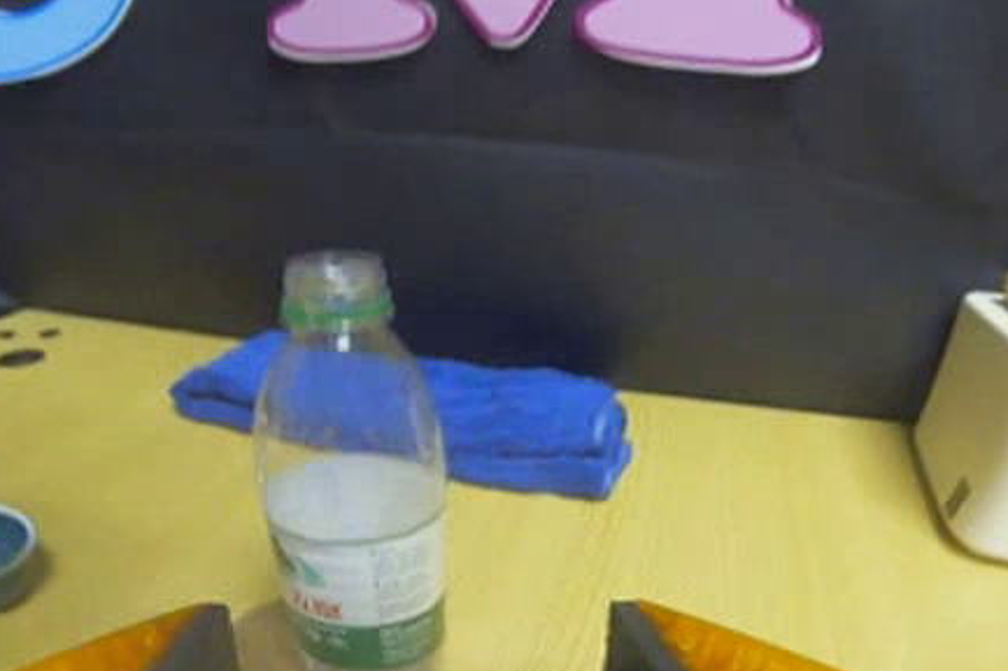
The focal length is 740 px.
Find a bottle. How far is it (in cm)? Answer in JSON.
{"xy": [350, 453], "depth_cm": 22.4}
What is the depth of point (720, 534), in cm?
40.6
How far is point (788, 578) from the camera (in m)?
0.358
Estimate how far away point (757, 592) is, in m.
0.349
